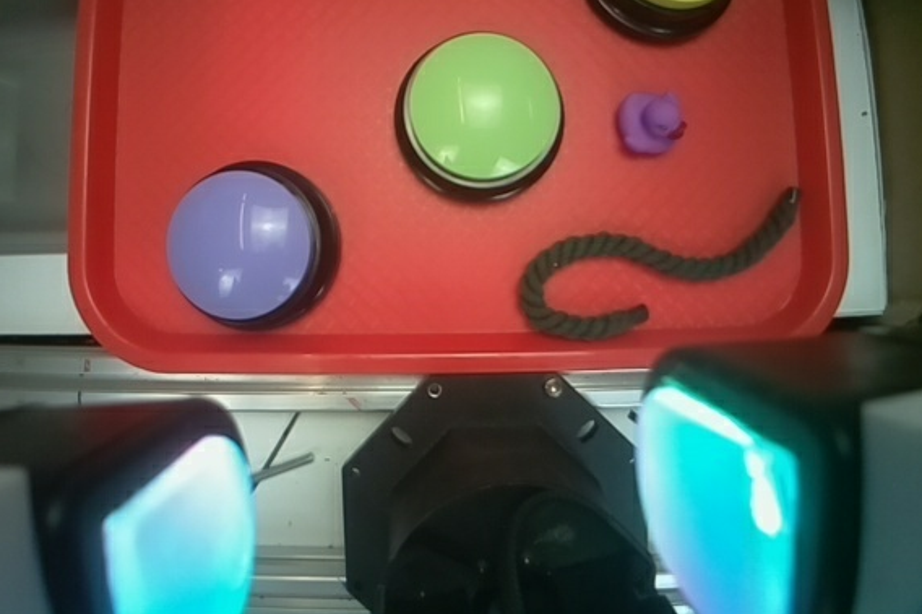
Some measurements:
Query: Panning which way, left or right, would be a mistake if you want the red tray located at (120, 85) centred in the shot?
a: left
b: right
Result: b
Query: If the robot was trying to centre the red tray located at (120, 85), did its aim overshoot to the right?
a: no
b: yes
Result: b
